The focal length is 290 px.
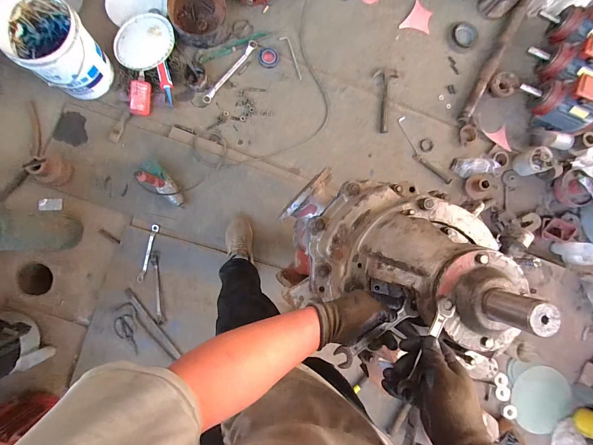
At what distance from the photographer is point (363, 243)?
0.56m

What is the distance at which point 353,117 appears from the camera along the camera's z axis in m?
1.39

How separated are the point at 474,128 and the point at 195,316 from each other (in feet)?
5.23

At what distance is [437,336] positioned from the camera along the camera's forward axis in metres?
0.43

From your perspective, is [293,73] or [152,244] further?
[293,73]

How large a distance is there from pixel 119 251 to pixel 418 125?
4.965 feet

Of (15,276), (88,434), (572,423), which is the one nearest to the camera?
(88,434)

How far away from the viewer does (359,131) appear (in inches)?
54.89

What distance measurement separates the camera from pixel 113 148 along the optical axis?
1302 mm

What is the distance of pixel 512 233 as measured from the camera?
47.6 cm

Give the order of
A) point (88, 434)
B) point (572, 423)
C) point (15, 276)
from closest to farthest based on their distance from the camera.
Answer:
point (88, 434) → point (15, 276) → point (572, 423)

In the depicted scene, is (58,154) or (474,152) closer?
(58,154)

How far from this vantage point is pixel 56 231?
1.13 meters

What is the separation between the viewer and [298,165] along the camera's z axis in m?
1.37

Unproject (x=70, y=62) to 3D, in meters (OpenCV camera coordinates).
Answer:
(-0.883, -0.623, 1.102)

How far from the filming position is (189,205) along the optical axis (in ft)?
4.24

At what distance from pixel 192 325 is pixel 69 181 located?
33.08 inches

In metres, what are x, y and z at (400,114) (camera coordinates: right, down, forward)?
(0.502, -0.524, 1.404)

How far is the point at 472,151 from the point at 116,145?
1700mm

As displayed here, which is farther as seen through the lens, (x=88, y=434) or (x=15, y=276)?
(x=15, y=276)

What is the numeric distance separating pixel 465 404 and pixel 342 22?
167.6cm

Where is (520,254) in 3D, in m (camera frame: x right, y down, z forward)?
(1.031, 0.146, 1.343)

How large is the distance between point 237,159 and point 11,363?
116.3cm
